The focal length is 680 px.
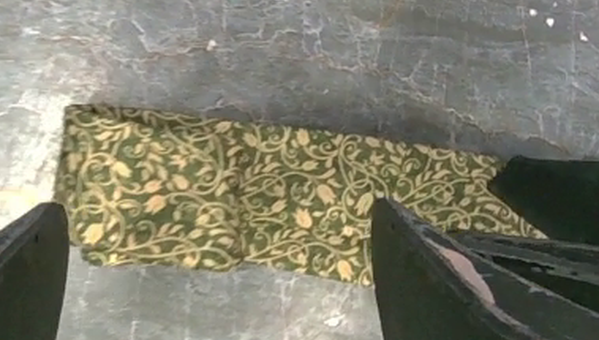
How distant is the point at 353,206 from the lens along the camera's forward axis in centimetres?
23.4

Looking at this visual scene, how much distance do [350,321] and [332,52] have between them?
96mm

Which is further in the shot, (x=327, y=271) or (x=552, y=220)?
(x=327, y=271)

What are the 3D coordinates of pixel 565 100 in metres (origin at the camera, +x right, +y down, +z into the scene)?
(0.095, -0.026, 0.256)

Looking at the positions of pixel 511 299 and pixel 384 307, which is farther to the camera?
pixel 384 307

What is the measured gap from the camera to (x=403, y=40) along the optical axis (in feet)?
0.80

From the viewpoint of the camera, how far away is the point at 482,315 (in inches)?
3.63

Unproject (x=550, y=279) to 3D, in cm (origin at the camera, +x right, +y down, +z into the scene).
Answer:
(5.1, 2.2, 14.8)

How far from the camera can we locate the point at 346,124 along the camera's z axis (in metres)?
0.24

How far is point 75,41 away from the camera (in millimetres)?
226

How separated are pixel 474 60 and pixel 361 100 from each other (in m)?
0.04

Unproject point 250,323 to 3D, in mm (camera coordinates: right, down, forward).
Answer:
(-18, 54, 244)

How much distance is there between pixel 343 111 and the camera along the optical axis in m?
0.24

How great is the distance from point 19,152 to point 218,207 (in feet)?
0.27

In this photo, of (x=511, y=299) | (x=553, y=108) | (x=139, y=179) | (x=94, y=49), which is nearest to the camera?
(x=511, y=299)

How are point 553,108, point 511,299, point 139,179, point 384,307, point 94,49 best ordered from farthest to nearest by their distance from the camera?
1. point 553,108
2. point 94,49
3. point 139,179
4. point 384,307
5. point 511,299

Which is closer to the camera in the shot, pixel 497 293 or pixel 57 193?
pixel 497 293

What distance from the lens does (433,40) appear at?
0.25 metres

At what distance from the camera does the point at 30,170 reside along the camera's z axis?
22.8 centimetres

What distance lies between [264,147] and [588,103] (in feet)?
0.40

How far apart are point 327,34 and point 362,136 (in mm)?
38

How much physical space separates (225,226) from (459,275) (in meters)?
0.10

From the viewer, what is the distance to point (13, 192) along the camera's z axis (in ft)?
0.74
